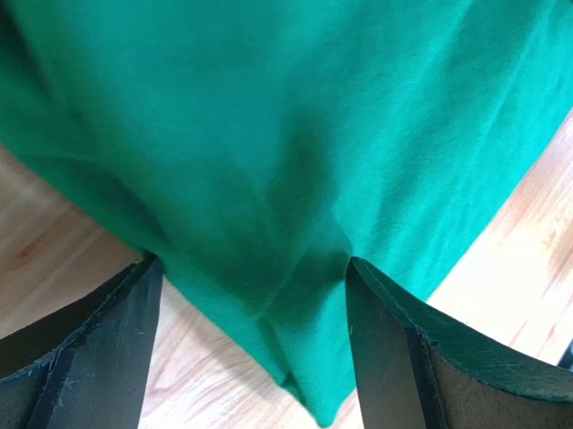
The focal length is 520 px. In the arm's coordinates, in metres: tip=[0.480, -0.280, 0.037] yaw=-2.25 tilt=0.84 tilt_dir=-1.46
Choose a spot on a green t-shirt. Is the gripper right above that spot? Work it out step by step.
Green t-shirt: pixel (301, 91)
Spot straight below the gripper: (252, 269)
Gap right in the image ~ -0.005 m (measured in the arm's xy plane; from this camera angle, the point appears right of the landing spot)
Gap up in the image ~ 0.052 m
Image right, in the arm's axes = (cos(yaw), sin(yaw)) = (cos(-2.25), sin(-2.25)) = (-0.628, -0.778)
Image up, in the arm's axes = (-sin(yaw), cos(yaw)) = (0.778, -0.628)
Move = gap right * image right + gap up * image up = -0.005 * (-0.628, -0.778) + 0.052 * (0.778, -0.628) = (0.044, -0.029) m
New position = tip + move = (0.480, -0.280) + (0.044, -0.029) = (0.524, -0.309) m
Length of the move = sqrt(0.044**2 + (-0.029)**2) = 0.053 m
Lined up (within 0.02 m)? 0.053 >= 0.02, so no
